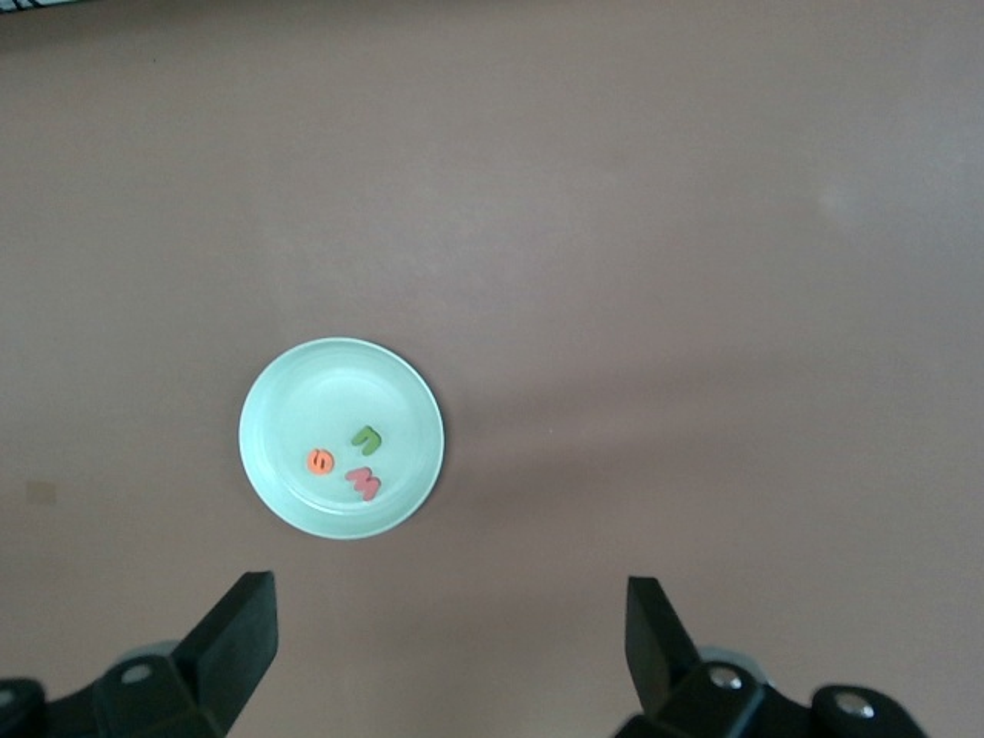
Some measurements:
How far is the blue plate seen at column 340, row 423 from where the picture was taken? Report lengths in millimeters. Approximately 595 mm.
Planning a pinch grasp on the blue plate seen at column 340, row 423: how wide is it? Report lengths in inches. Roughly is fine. Approximately 8 in.
